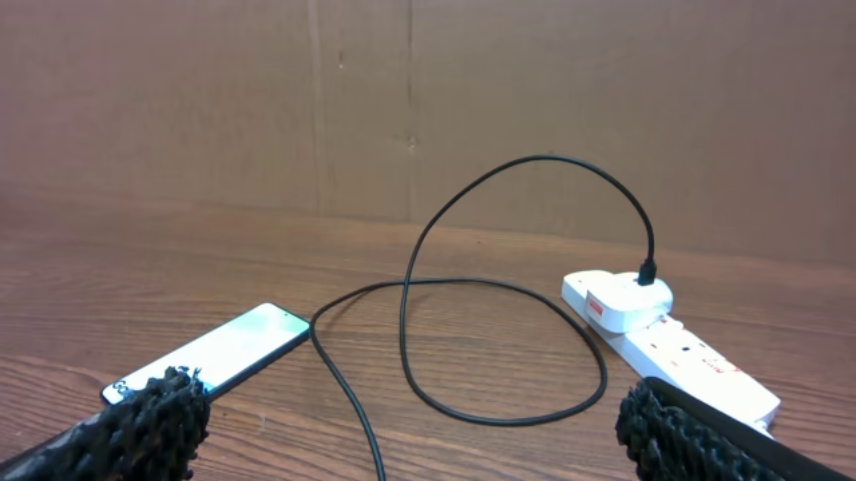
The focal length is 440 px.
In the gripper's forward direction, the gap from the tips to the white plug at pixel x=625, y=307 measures 24cm.
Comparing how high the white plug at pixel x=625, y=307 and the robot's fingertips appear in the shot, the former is higher.
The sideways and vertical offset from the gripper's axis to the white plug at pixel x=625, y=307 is 17cm to the right and 13cm down.
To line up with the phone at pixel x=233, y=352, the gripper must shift left.
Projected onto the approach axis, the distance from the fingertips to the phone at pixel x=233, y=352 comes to 23cm.
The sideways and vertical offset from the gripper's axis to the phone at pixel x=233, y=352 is 17cm to the left and 18cm down.
